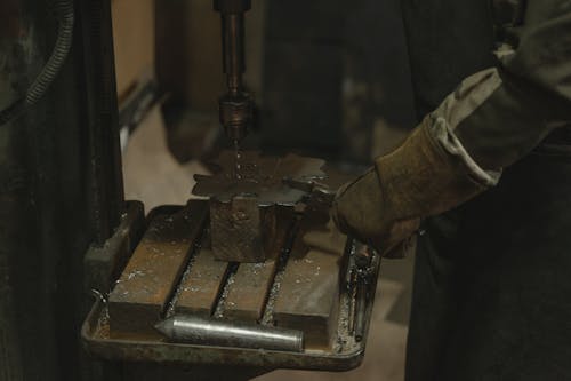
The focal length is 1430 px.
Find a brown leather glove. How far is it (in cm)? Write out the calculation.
Position in the image: (403, 191)
Edges: (343, 231), (458, 156)
Apparent size = sqrt((458 - 343)^2 + (231 - 156)^2) = 137 px
Real size: about 21.2 cm
Depth = focal length * real size / apparent size = 1430 * 21.2 / 137 = 221.3 cm
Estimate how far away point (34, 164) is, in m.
2.310
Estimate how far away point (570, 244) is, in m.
2.319
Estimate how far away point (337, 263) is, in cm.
235.5
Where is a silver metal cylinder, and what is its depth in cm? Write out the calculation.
Position in the image: (231, 334)
Edges: (155, 326), (303, 341)
Apparent size = sqrt((303 - 155)^2 + (341 - 326)^2) = 149 px
Real size: about 22.6 cm
Depth = focal length * real size / apparent size = 1430 * 22.6 / 149 = 216.9 cm
